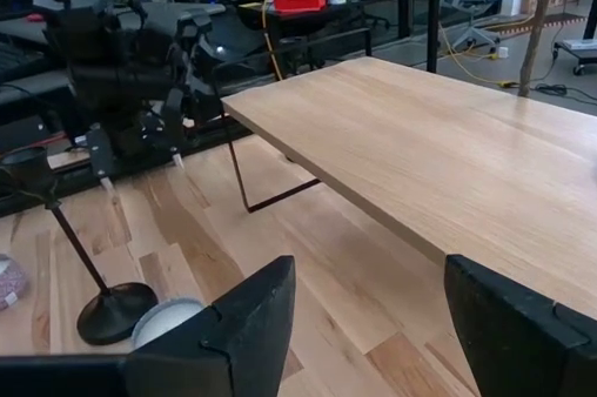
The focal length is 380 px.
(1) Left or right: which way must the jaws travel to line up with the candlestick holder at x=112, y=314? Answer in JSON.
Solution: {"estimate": "left"}
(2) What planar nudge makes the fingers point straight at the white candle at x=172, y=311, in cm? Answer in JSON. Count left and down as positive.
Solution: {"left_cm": 15, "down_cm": 14}
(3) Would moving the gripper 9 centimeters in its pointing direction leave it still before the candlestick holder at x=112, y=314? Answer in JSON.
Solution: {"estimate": true}
